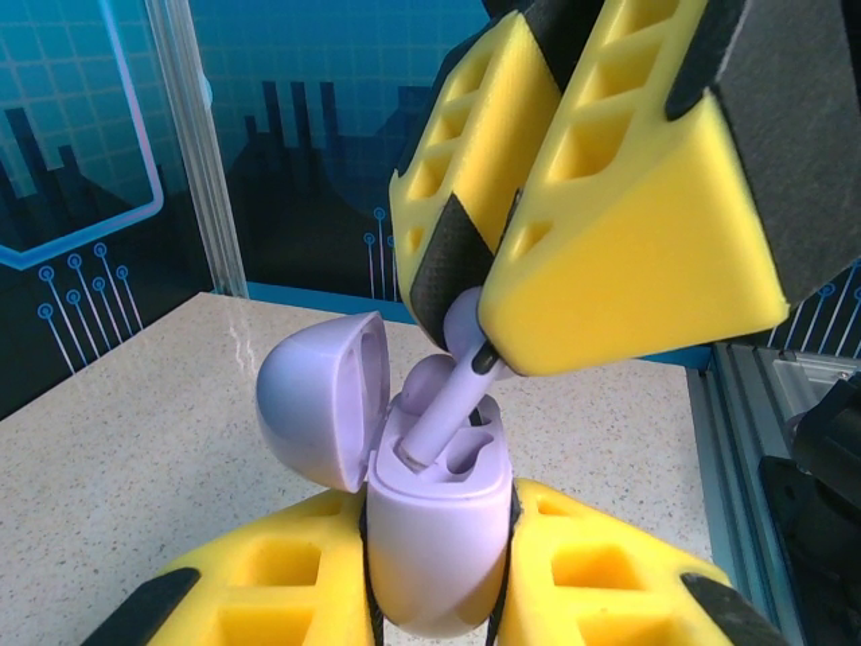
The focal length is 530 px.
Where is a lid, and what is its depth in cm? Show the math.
Position in the image: (324, 377)
Edge pixels: (323, 323), (323, 485)
Span in the image = 485 - 323 = 162 px
Physical span ≈ 2.4 cm
Distance from the camera = focal length * physical span / span in the image = 530 * 2.4 / 162 = 7.9 cm
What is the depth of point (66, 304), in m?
0.619
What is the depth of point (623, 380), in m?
0.598
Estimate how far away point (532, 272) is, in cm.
6.9
